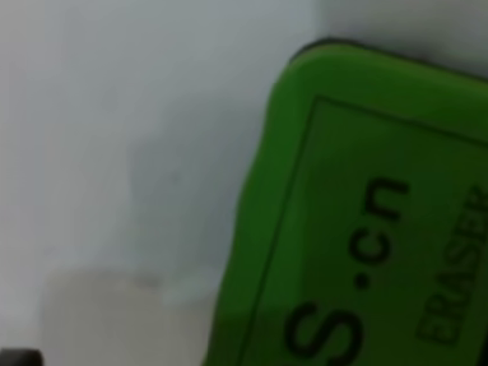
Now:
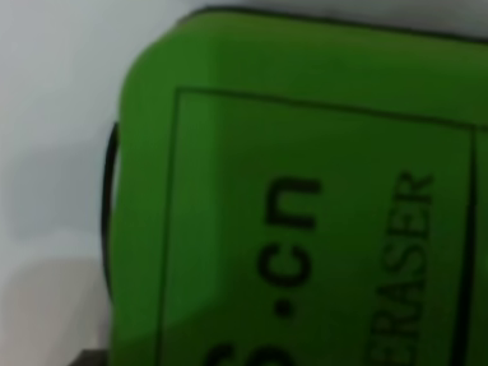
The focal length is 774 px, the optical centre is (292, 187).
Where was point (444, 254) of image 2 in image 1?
moved
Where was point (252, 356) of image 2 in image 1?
moved
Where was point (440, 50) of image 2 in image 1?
moved
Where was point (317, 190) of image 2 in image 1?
moved
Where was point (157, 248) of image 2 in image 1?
moved
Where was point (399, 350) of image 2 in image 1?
moved
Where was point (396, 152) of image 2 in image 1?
moved
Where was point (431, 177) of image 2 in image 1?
moved
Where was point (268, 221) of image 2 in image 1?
moved
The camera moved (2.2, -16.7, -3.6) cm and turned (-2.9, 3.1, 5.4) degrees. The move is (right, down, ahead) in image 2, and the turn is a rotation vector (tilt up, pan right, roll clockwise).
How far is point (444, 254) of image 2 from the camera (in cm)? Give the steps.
Same point in image 1: it moved, so can't triangulate
Depth ≈ 9.4 cm
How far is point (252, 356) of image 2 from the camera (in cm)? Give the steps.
Same point in image 1: it moved, so can't triangulate
Depth ≈ 9.8 cm
